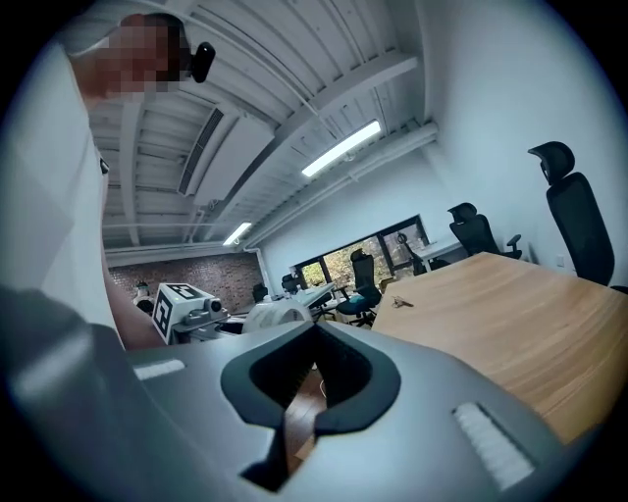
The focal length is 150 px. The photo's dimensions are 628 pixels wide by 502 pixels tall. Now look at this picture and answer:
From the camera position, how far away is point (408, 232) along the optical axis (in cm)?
267.8

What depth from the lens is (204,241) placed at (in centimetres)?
338.5

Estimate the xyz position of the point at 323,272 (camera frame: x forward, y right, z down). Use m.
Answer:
(3.851, 0.218, 0.582)

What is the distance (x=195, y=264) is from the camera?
10.929 ft

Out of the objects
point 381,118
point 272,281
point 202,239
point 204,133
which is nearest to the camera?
point 204,133

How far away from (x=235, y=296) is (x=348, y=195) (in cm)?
408.0

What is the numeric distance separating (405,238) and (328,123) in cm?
207.0

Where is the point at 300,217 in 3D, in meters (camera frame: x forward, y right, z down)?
(3.825, -0.372, -0.858)

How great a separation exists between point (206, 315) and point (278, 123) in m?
2.194

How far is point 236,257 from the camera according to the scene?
14.221 ft

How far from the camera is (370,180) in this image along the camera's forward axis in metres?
2.818

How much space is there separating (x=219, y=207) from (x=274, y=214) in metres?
1.386

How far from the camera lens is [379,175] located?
2.706 meters

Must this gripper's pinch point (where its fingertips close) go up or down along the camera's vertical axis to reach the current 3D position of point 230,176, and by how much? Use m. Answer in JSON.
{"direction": "up", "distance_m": 1.047}

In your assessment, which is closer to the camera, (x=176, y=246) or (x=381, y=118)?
(x=381, y=118)

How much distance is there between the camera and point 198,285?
127.78 inches

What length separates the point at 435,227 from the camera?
229.1 centimetres

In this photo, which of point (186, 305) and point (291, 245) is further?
point (291, 245)

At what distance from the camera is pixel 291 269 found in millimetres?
4223

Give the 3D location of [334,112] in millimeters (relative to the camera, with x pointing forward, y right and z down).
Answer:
(1577, 259, -1865)

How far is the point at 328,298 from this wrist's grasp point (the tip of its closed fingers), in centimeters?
298.0

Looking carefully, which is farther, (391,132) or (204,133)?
(391,132)

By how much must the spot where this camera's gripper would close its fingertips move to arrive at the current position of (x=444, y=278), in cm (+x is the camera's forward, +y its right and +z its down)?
(59.2, 75.9, 11.7)

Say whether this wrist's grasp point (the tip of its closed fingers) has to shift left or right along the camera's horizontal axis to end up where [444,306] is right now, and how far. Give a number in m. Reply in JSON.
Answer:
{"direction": "right", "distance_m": 0.525}

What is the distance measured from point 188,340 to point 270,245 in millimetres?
4616

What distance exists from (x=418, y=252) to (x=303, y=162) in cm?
243.4

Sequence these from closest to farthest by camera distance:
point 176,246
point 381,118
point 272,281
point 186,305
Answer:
point 186,305
point 381,118
point 176,246
point 272,281
